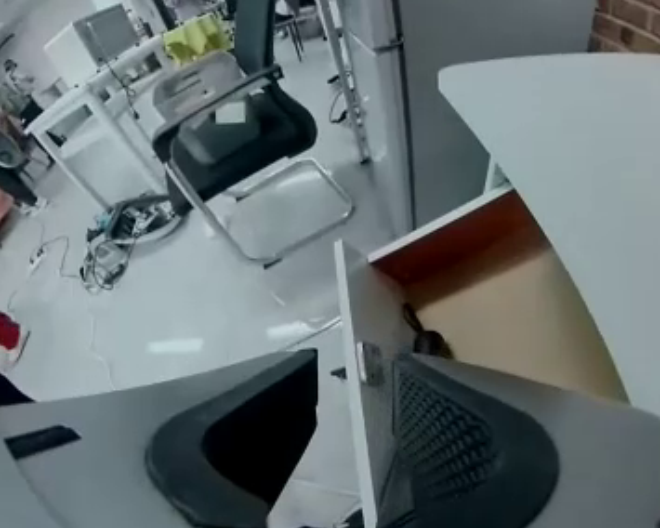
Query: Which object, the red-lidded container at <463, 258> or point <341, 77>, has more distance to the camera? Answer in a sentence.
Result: This photo doesn't show any red-lidded container.
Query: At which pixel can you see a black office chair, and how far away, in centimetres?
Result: <244, 118>, 68.7cm
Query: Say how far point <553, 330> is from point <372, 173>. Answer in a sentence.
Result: In the real scene, point <553, 330> and point <372, 173> are separated by 109.6cm, point to point.
